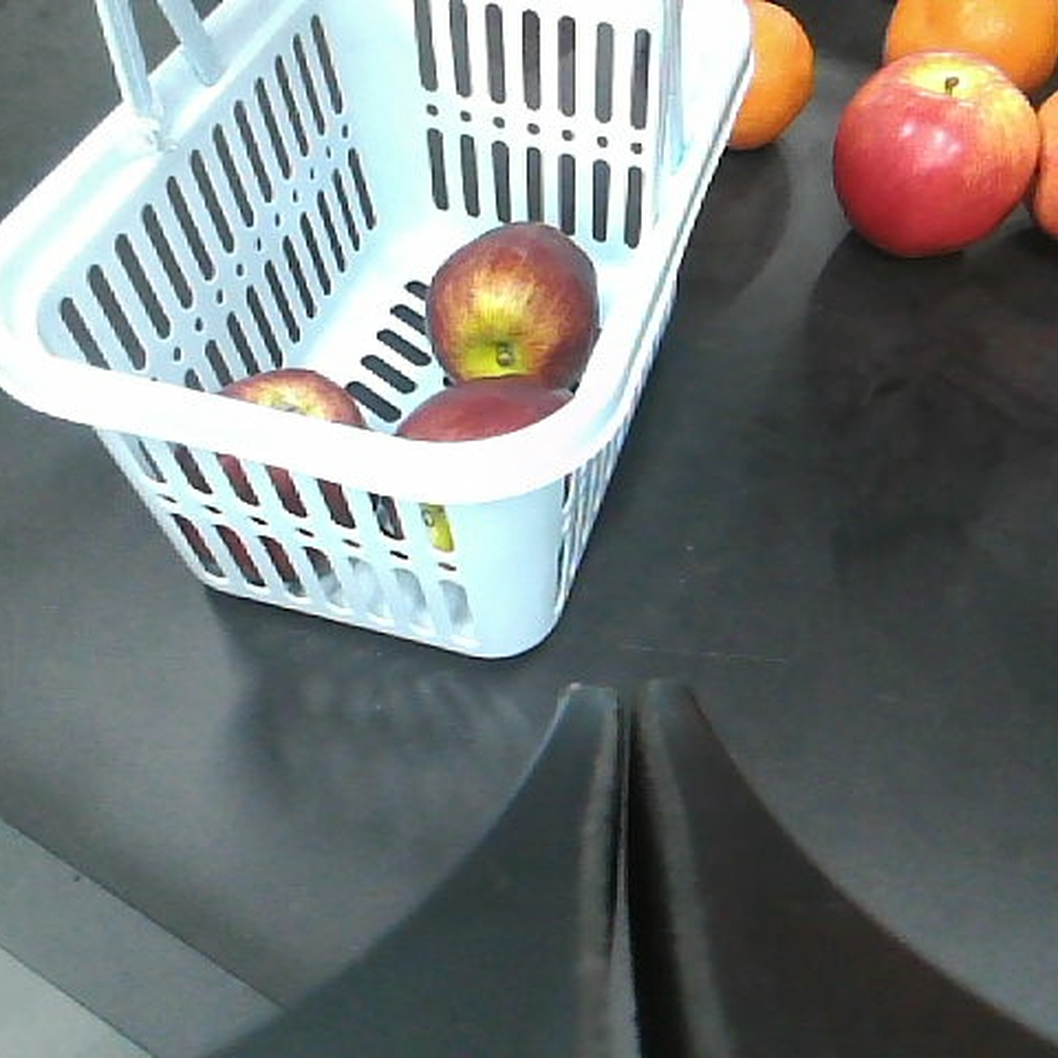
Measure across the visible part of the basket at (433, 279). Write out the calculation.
Physical span ≈ 19.8 cm
Edge pixels: (72, 152), (652, 356)
Span in pixels = √((652 − 72)² + (356 − 152)²) = 615 px
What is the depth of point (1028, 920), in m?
0.365
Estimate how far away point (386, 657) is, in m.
0.414
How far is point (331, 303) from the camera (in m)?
0.501
